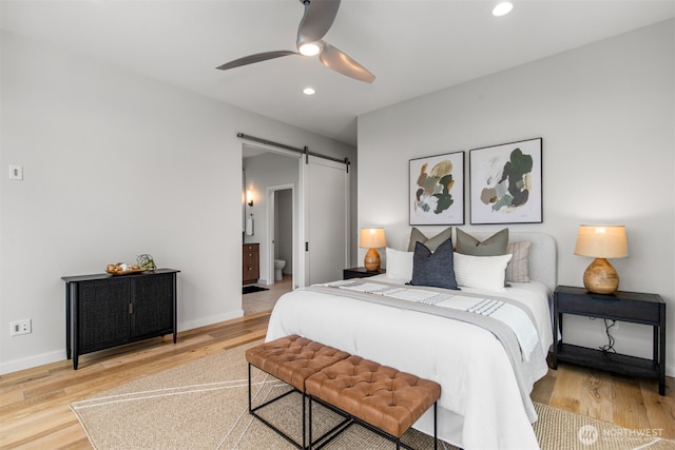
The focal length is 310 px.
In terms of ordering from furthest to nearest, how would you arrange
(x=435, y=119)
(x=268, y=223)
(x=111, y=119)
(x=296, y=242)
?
(x=268, y=223) → (x=296, y=242) → (x=435, y=119) → (x=111, y=119)

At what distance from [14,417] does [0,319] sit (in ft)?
3.34

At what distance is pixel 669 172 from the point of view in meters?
2.54

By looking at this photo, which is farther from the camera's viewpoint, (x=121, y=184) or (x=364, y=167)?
(x=364, y=167)

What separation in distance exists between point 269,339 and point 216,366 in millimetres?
669

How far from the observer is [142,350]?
3158 millimetres

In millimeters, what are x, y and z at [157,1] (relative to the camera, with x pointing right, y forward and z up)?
(-1310, 2293, 1628)

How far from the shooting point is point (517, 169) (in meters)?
3.23

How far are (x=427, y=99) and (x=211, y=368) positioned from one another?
3.78 meters

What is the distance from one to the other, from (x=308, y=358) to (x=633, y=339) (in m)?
2.81

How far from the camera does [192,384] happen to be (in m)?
2.45

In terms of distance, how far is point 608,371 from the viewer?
2559 millimetres

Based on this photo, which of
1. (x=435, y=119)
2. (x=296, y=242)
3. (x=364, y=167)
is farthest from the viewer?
(x=296, y=242)

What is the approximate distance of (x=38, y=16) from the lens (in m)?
2.47

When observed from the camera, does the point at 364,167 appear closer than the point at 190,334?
No

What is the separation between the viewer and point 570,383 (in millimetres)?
2475

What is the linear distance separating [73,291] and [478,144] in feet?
13.8

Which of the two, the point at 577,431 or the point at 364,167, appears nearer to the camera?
the point at 577,431

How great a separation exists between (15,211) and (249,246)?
438 centimetres

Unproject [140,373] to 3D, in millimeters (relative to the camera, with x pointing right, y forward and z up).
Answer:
(-1651, 2643, -1248)

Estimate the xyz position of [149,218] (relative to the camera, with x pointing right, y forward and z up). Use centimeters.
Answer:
(-208, 347, 7)

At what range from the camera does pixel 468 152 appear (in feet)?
11.8

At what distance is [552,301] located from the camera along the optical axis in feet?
9.47
